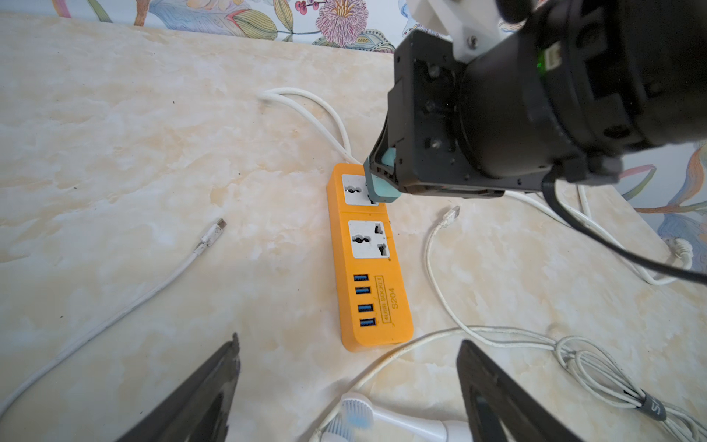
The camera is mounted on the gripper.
In a depth visualization where nearer surfaces are drawn brighter, which would appear darker, the USB plug at 449,215 or the toothbrush heads at 356,415?
(A) the toothbrush heads
(B) the USB plug
Answer: (B)
Which of the toothbrush heads at 356,415 or the USB plug at 449,215 leaves more empty space between itself and the top of the image?
(A) the toothbrush heads
(B) the USB plug
Answer: (A)
Which side of the gripper, left or right, faces away from the USB plug at 449,215 in the camera image?
(A) left
(B) right
Answer: (A)
